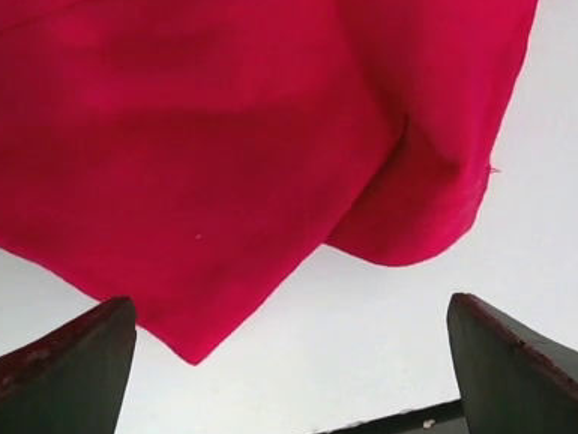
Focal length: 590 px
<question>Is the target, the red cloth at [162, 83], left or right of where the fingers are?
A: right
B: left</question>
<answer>B</answer>
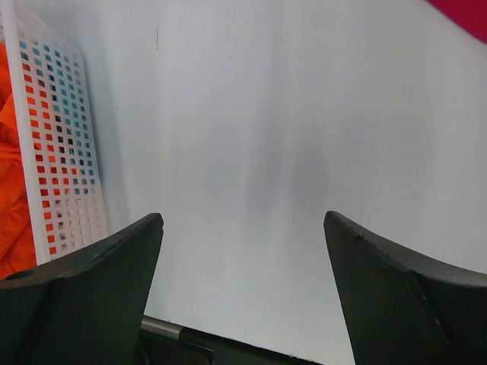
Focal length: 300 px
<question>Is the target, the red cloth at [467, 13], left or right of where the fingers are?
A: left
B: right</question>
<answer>B</answer>
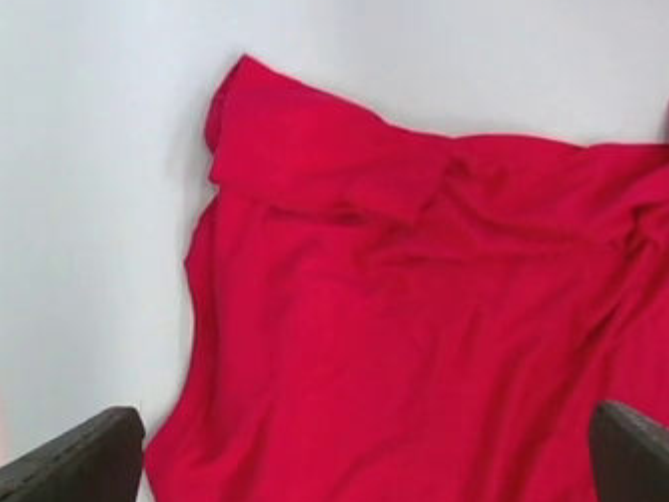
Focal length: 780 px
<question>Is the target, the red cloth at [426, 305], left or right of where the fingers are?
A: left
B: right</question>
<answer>B</answer>
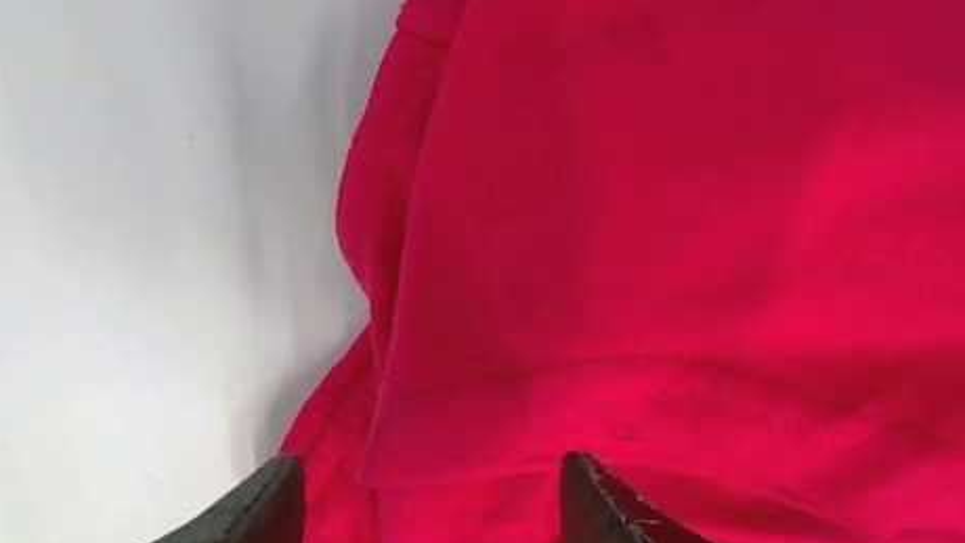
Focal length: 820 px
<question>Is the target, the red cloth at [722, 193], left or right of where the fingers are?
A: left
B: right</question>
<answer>B</answer>
